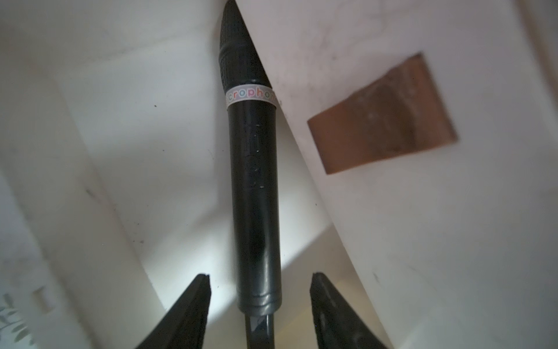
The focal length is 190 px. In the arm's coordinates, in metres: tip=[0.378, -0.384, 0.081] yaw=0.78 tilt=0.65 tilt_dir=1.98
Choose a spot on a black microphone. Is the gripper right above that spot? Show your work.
Black microphone: pixel (250, 98)
Spot straight below the gripper: (255, 267)
Gap right in the picture: about -0.005 m
Gap up in the picture: about 0.095 m
Picture right, in the arm's axes = (cos(yaw), sin(yaw)) = (cos(0.78), sin(0.78)) = (0.711, 0.703)
Picture up, in the arm's axes = (-sin(yaw), cos(yaw)) = (-0.703, 0.711)
Move = gap right * picture right + gap up * picture up = -0.005 * (0.711, 0.703) + 0.095 * (-0.703, 0.711) = (-0.070, 0.064) m
New position = tip + move = (0.378, -0.384) + (-0.070, 0.064) = (0.308, -0.320) m
Length of the move = sqrt((-0.070)^2 + 0.064^2) = 0.095 m
Lined up (within 0.02 m)? 0.095 >= 0.02, so no
